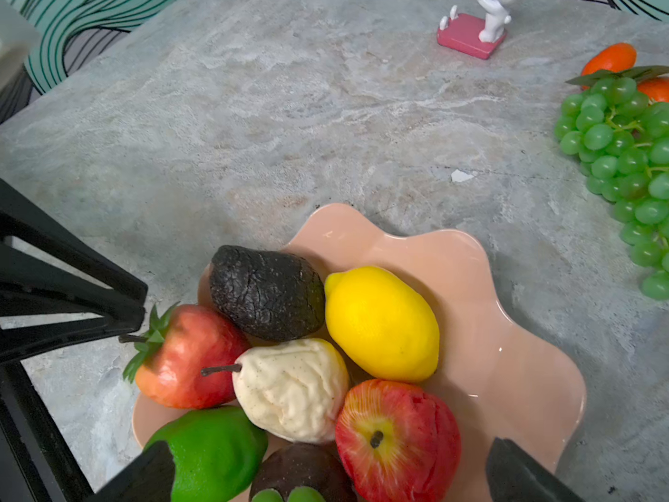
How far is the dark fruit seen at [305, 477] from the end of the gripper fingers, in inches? approx. 3.3 in
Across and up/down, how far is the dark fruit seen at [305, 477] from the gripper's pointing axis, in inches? left 0.4 in and down 2.9 in
